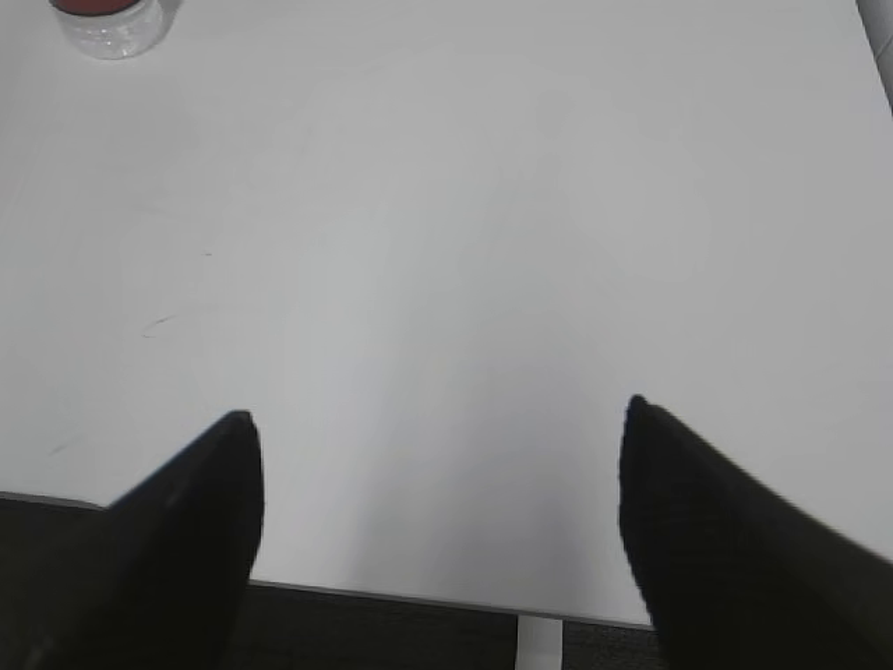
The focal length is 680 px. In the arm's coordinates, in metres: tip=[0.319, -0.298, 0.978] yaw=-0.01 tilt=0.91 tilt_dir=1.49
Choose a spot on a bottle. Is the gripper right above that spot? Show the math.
Bottle: at (109, 28)
Going straight down, the gripper lands at: (394, 578)
Offset right in the image ≈ -0.177 m
Offset up in the image ≈ 0.310 m
Image right, in the arm's axes = (cos(yaw), sin(yaw)) = (cos(-0.01), sin(-0.01)) = (1.000, -0.010)
Image up, in the arm's axes = (-sin(yaw), cos(yaw)) = (0.010, 1.000)
Move = offset right × image right + offset up × image up = -0.177 × (1.000, -0.010) + 0.310 × (0.010, 1.000) = (-0.174, 0.312) m
New position = tip + move = (0.319, -0.298) + (-0.174, 0.312) = (0.145, 0.014) m
Length of the move = √((-0.174)² + 0.312²) = 0.357 m
Lined up (within 0.02 m)? 0.357 ≥ 0.02, so no
